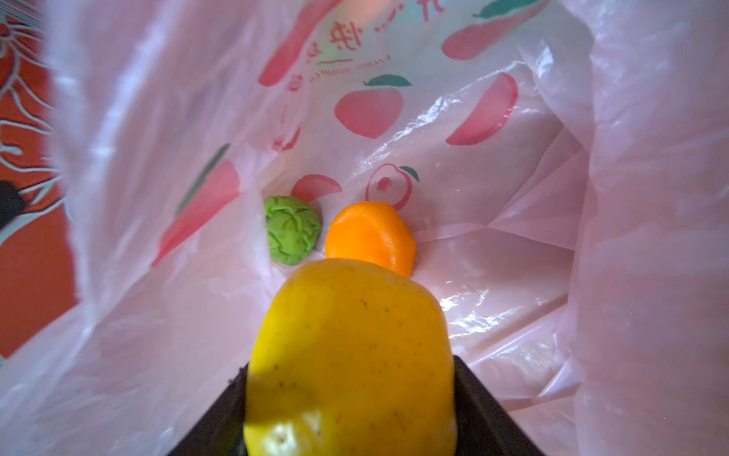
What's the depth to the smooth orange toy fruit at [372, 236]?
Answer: 20.1 centimetres
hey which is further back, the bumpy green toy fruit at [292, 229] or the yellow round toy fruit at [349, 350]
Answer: the bumpy green toy fruit
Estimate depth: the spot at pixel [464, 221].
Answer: 20.5 centimetres
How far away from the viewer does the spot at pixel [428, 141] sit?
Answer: 23.1 centimetres
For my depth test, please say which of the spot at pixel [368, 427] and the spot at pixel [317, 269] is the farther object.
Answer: the spot at pixel [317, 269]
